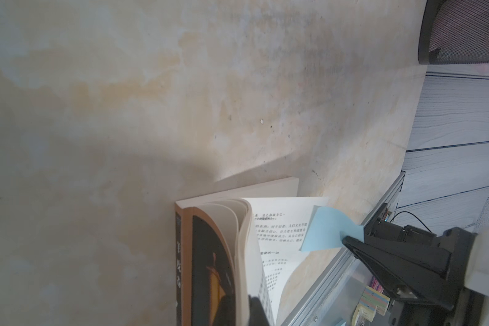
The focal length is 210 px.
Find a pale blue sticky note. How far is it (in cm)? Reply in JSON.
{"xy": [325, 228], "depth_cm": 20.8}
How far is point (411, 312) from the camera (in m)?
0.192
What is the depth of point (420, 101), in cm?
59.6
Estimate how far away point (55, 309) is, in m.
0.111
